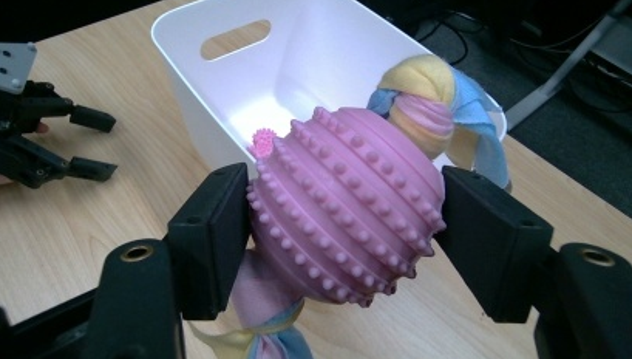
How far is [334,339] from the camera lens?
290 millimetres

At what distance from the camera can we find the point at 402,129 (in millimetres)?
93

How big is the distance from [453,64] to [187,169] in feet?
4.947

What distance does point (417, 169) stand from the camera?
0.086m

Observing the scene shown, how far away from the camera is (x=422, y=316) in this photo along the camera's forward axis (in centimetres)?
30.9

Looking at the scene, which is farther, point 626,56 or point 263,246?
point 626,56

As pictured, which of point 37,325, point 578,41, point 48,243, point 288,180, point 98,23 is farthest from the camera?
point 578,41

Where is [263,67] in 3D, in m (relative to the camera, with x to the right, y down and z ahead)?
(-0.061, -0.130, 0.388)

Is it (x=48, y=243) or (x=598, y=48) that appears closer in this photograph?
(x=48, y=243)

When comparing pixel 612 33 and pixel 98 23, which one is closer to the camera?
pixel 98 23

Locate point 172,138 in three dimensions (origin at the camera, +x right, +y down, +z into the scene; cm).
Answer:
(-16.8, -4.8, 39.0)

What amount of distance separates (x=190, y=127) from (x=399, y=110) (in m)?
0.268

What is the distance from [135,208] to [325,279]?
31.6 centimetres

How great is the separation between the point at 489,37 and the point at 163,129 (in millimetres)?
1802

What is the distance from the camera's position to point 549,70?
5.236ft

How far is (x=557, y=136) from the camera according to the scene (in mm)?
1357

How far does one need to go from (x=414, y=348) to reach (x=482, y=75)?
1.543 metres

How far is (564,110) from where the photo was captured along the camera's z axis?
1.450 metres

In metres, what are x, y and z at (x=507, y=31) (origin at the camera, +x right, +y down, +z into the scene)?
(0.817, -0.630, 1.419)

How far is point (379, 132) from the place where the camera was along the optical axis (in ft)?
0.283

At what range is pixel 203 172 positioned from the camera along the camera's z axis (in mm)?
369

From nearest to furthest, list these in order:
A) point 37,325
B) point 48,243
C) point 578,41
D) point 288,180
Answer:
point 37,325 < point 288,180 < point 48,243 < point 578,41

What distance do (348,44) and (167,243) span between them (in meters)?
0.321
